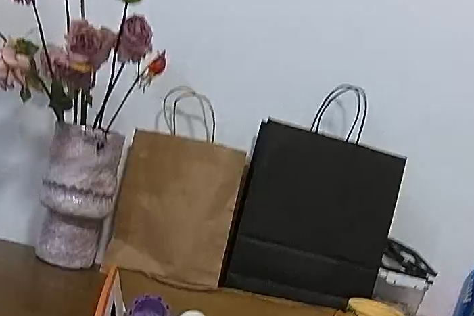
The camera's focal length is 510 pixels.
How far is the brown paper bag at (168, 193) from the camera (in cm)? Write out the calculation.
True size ≈ 20.6 cm
Edges: (122, 183), (234, 209)
Apparent size = √((234 - 122)² + (209 - 183)²) = 115 px
Distance from the camera = focal length · true size / apparent size = 510 · 20.6 / 115 = 91.4 cm
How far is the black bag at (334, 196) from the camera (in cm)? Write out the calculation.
True size ≈ 25.9 cm
Edges: (247, 175), (394, 211)
Apparent size = √((394 - 247)² + (211 - 175)²) = 151 px
Distance from the camera = focal length · true size / apparent size = 510 · 25.9 / 151 = 87.5 cm
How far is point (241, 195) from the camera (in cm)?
87.6
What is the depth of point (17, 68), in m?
0.676
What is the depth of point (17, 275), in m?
0.712
